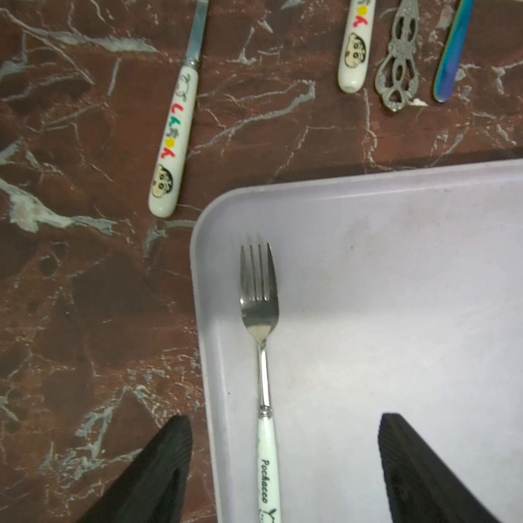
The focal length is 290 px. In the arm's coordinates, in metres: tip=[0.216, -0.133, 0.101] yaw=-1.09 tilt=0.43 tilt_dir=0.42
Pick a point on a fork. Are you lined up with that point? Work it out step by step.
Fork: at (260, 317)
Spot straight below the gripper: (280, 340)
Error right in the image ≈ -0.013 m
Error up in the image ≈ 0.014 m
Image right, in the arm's axes = (cos(yaw), sin(yaw)) = (cos(-1.09), sin(-1.09)) = (0.462, -0.887)
Image up, in the arm's axes = (-sin(yaw), cos(yaw)) = (0.887, 0.462)
Move = error right · image right + error up · image up = -0.013 · (0.462, -0.887) + 0.014 · (0.887, 0.462) = (0.006, 0.018) m
Target = tip + move = (0.216, -0.133) + (0.006, 0.018) = (0.222, -0.115) m
Length of the move = √(0.006² + 0.018²) = 0.019 m
Lined up (within 0.02 m)? 0.019 < 0.02, so yes
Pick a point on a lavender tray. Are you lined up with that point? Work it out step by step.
Lavender tray: at (501, 294)
Spot straight below the gripper: (280, 340)
Error right in the image ≈ 0.136 m
Error up in the image ≈ 0.027 m
Image right, in the arm's axes = (cos(yaw), sin(yaw)) = (cos(-1.09), sin(-1.09)) = (0.462, -0.887)
Image up, in the arm's axes = (-sin(yaw), cos(yaw)) = (0.887, 0.462)
Move = error right · image right + error up · image up = 0.136 · (0.462, -0.887) + 0.027 · (0.887, 0.462) = (0.087, -0.108) m
Target = tip + move = (0.216, -0.133) + (0.087, -0.108) = (0.303, -0.241) m
Length of the move = √(0.087² + (-0.108)²) = 0.139 m
Lined up (within 0.02 m)? 0.139 ≥ 0.02, so no
